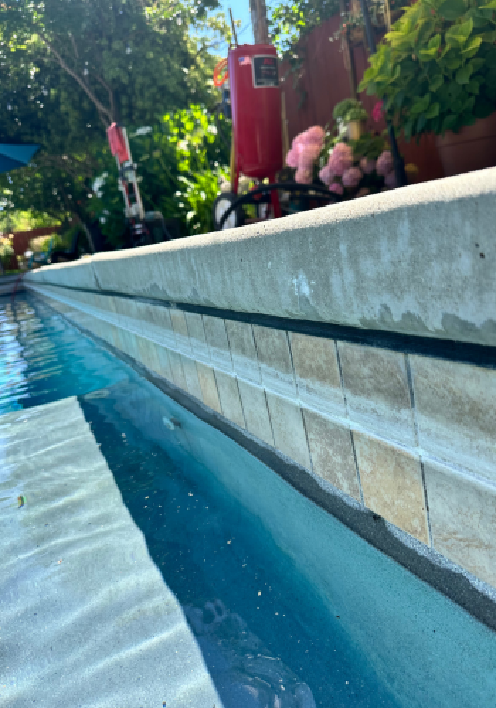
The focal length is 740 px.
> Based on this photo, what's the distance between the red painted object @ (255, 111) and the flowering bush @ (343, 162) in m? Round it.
0.8
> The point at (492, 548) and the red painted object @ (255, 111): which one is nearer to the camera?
point at (492, 548)
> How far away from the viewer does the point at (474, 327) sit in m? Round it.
1.7
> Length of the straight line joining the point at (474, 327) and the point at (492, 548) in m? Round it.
0.5
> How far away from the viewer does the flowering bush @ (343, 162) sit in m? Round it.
3.7
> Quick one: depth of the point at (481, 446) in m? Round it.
1.7
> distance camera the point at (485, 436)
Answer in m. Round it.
1.7
